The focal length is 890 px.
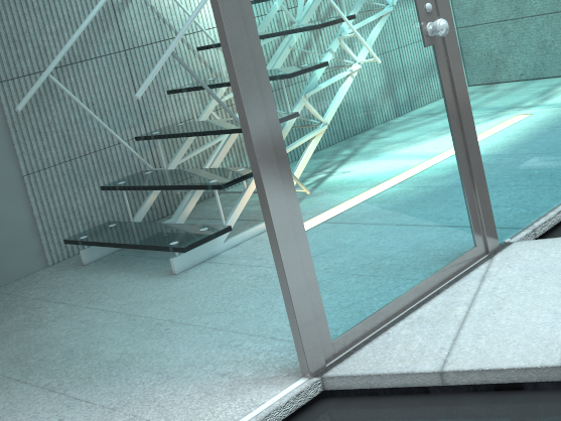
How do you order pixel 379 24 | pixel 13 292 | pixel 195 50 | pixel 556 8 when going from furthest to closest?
pixel 195 50 > pixel 13 292 > pixel 556 8 > pixel 379 24

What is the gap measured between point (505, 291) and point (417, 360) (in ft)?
1.34

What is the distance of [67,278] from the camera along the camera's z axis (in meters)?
3.62

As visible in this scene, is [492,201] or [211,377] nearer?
[211,377]

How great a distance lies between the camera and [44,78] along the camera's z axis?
373cm

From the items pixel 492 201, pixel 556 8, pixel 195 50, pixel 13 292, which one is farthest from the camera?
pixel 195 50

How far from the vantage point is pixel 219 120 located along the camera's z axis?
154 inches

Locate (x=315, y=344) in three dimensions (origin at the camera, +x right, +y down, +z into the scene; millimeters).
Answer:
(86, 321, 2186)

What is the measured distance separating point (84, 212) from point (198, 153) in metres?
0.69

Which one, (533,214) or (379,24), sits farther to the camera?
(533,214)

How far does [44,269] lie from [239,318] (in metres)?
1.46

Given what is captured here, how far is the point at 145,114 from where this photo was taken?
421 centimetres

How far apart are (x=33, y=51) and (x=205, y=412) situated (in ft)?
7.25

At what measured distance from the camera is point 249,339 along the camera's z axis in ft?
8.26

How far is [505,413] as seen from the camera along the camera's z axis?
1921mm

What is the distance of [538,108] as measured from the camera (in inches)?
114

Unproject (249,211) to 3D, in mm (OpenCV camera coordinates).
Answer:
(-138, 0, 3998)

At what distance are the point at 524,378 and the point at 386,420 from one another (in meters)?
0.32

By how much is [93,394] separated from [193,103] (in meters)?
2.23

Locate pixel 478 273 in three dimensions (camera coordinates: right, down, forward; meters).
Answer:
(0.57, 0.18, 2.57)

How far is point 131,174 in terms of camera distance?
404 centimetres

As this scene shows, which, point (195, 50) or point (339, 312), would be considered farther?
point (195, 50)

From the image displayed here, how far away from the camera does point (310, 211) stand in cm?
218
